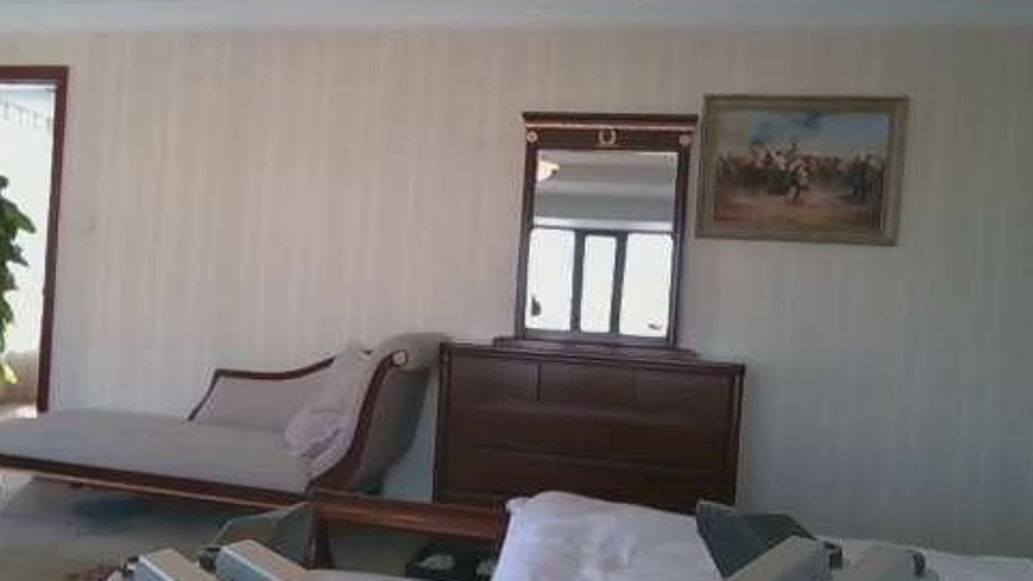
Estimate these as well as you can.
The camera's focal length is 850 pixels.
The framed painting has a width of 2.6ft.
